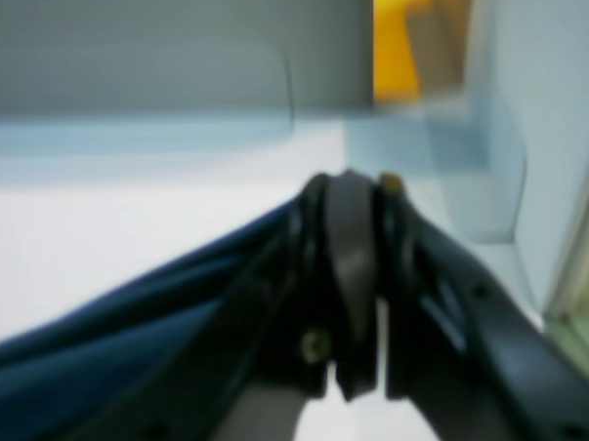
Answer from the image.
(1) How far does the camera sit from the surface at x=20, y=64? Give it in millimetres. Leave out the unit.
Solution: 604
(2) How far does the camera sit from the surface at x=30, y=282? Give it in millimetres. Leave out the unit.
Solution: 492
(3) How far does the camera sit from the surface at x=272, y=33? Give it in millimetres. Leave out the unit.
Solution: 581
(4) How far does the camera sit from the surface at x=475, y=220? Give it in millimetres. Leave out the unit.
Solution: 488
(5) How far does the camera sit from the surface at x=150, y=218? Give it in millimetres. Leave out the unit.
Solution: 534
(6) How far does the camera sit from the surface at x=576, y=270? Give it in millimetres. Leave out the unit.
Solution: 376
